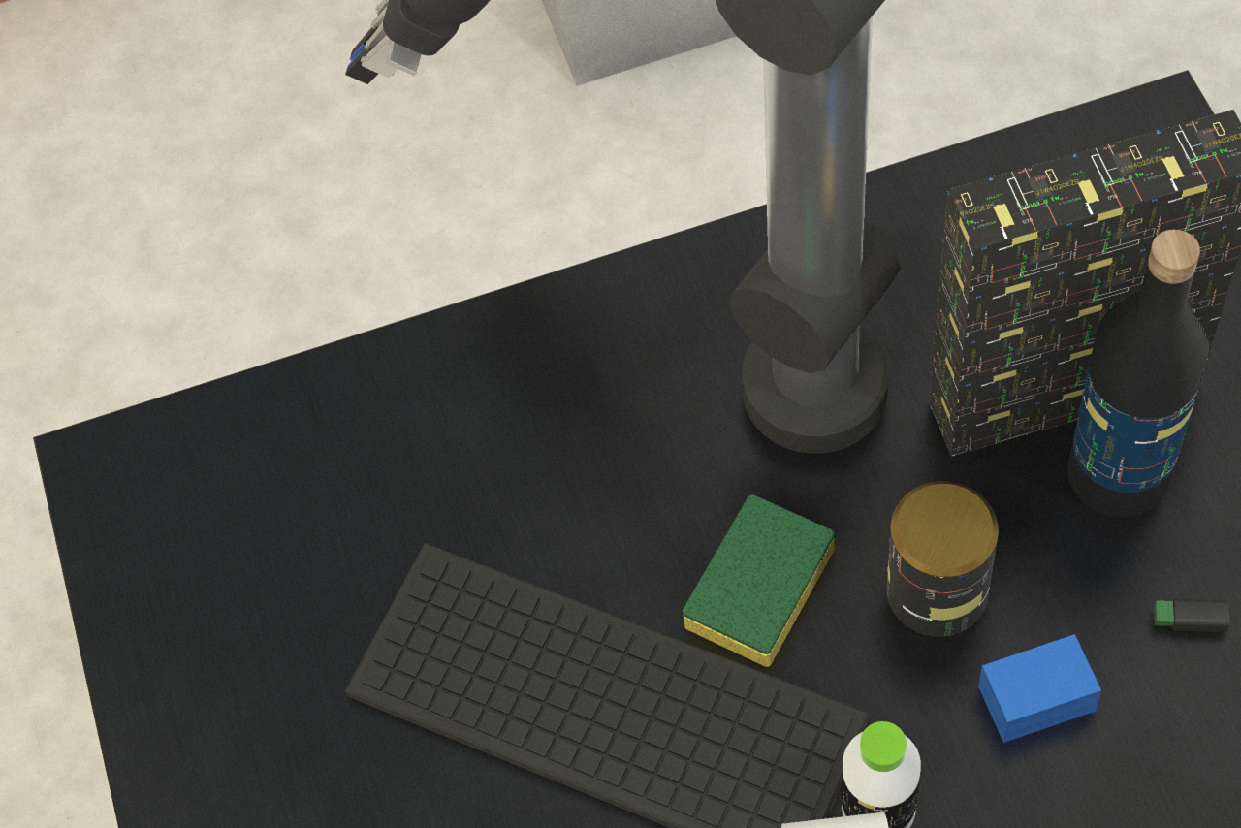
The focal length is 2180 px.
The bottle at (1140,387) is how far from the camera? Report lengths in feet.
4.8
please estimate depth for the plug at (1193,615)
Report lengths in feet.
5.1
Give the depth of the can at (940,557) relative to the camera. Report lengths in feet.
4.9
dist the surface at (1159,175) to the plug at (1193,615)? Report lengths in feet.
1.1
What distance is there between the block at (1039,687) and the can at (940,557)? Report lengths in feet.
0.4
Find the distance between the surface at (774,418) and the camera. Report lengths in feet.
5.4
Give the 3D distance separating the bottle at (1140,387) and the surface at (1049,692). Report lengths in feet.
0.7
